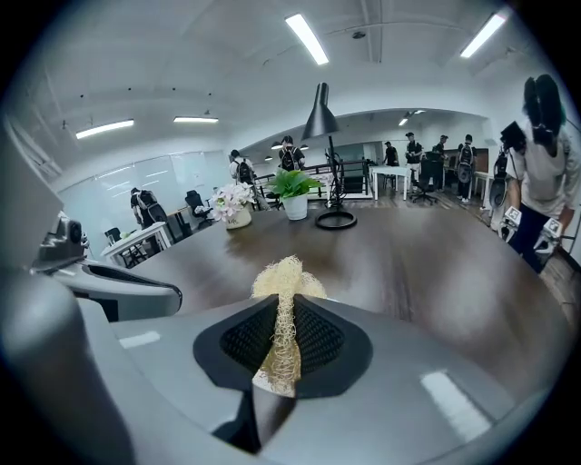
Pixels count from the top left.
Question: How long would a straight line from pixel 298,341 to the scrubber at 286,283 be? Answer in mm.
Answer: That's roughly 50 mm.

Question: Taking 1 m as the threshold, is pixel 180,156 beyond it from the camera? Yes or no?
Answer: yes

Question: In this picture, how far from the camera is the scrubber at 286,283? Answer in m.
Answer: Roughly 0.110 m.

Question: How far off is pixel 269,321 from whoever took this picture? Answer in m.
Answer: It's roughly 0.093 m from the lens.

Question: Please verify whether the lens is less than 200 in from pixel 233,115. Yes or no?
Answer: yes

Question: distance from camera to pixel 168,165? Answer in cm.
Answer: It's roughly 276.7 cm from the lens.

